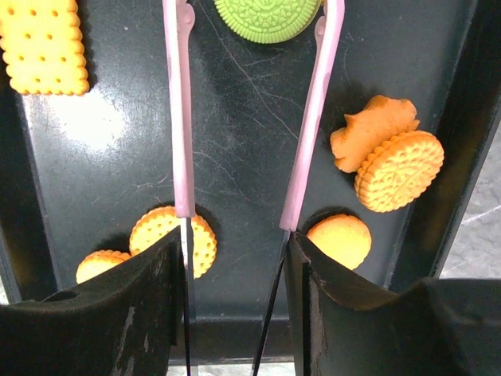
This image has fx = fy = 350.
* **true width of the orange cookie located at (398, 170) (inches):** 1.8
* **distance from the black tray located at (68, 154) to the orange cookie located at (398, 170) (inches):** 6.5
